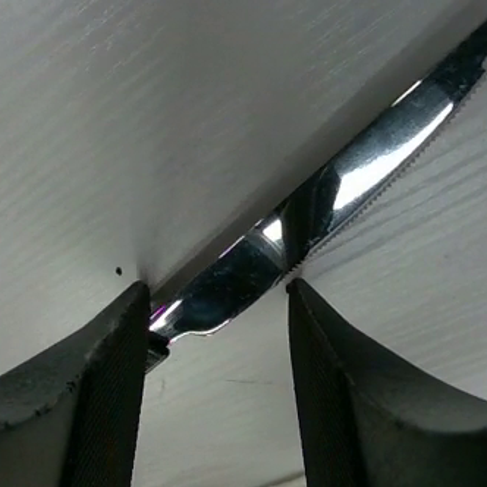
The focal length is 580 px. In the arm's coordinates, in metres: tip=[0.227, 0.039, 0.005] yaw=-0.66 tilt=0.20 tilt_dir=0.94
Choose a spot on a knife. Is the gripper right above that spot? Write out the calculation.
Knife: at (341, 189)
Spot straight below the gripper: (214, 282)
Offset right in the image ≈ 0.028 m
Offset up in the image ≈ 0.033 m
Image right, in the arm's axes = (cos(yaw), sin(yaw)) = (cos(-0.66), sin(-0.66)) = (0.790, -0.613)
Image up, in the arm's axes = (-sin(yaw), cos(yaw)) = (0.613, 0.790)
Move = offset right × image right + offset up × image up = 0.028 × (0.790, -0.613) + 0.033 × (0.613, 0.790) = (0.042, 0.009) m
Target = tip + move = (0.227, 0.039) + (0.042, 0.009) = (0.269, 0.048) m
Length of the move = √(0.042² + 0.009²) = 0.043 m
Lined up (within 0.02 m)? 0.043 ≥ 0.02, so no
